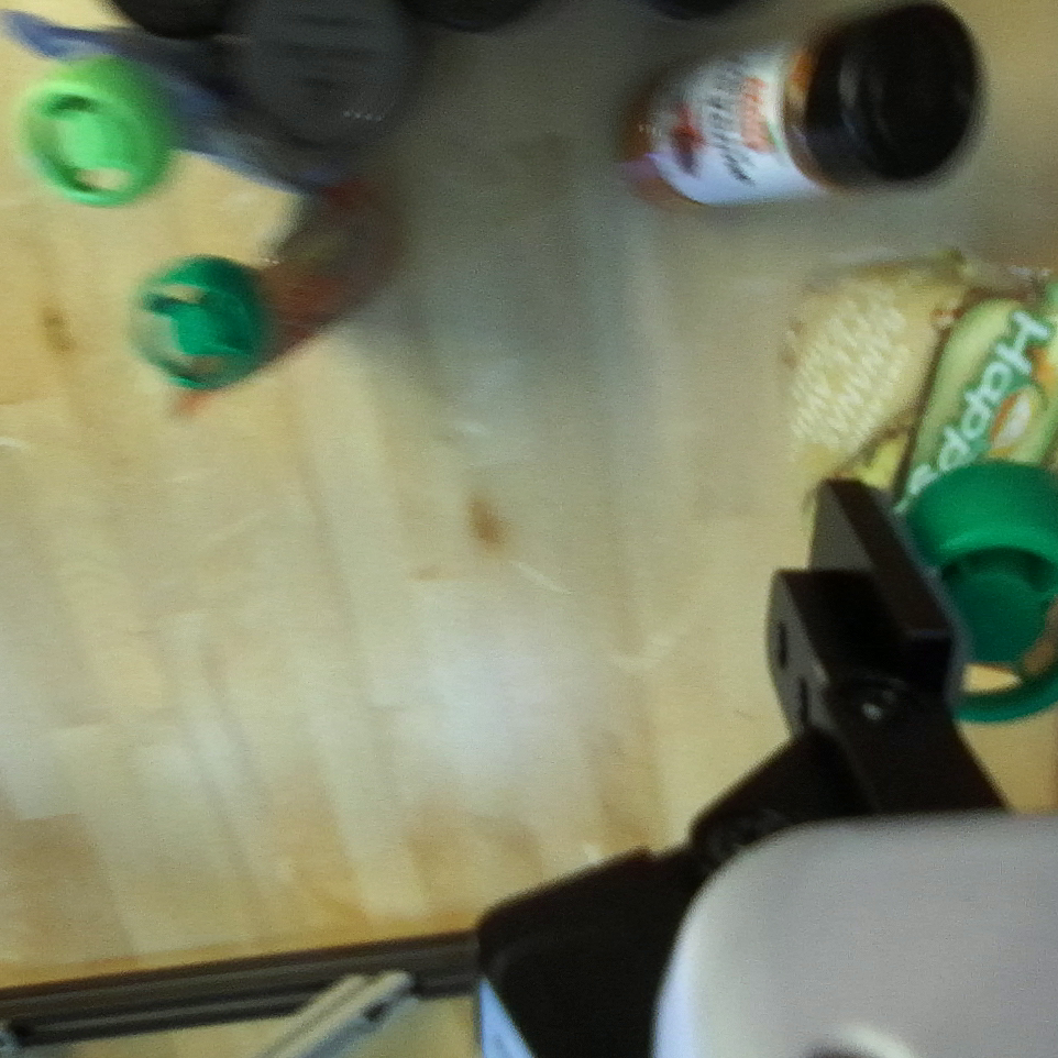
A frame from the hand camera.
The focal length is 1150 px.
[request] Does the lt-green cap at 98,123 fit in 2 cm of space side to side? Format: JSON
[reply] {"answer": false}
